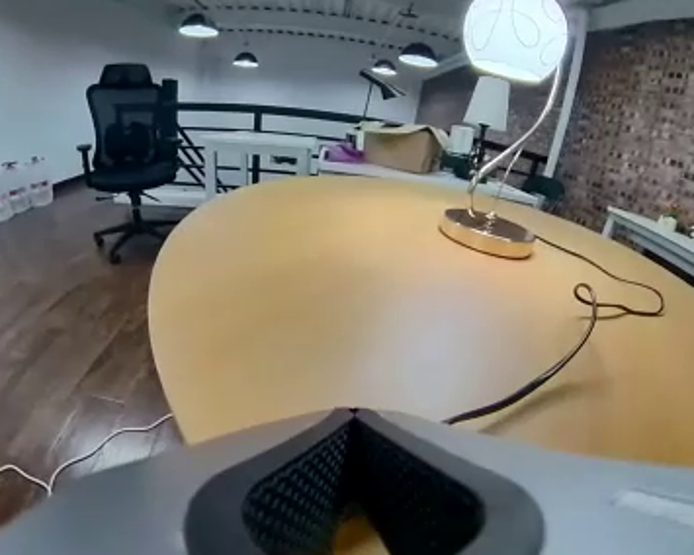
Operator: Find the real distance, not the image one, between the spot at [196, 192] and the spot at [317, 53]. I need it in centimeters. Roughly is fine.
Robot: 398 centimeters
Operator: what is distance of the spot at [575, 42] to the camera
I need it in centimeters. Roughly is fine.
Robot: 193 centimeters
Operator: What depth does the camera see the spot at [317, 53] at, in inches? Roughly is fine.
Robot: 182 inches
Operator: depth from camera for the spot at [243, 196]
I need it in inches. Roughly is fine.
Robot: 19 inches
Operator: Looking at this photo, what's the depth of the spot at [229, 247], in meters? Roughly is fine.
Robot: 0.30 meters
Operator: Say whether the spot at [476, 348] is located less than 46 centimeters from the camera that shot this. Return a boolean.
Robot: True
